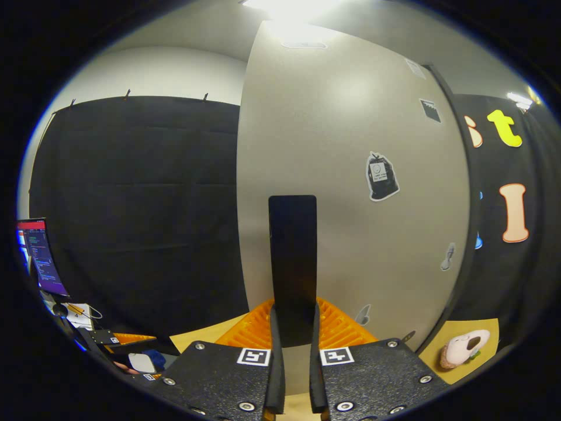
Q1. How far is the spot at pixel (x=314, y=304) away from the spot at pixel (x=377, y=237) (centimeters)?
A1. roughly 9.7 cm

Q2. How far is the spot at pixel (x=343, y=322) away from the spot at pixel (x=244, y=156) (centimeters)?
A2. roughly 15.9 cm

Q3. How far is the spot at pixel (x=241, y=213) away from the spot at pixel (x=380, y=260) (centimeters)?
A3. roughly 14.4 cm

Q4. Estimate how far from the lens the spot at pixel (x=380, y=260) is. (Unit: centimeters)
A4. roughly 16.4 cm

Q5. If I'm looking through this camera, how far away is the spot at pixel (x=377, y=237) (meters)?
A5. roughly 0.163 m

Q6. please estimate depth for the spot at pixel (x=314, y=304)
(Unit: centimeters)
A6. roughly 11.7 cm

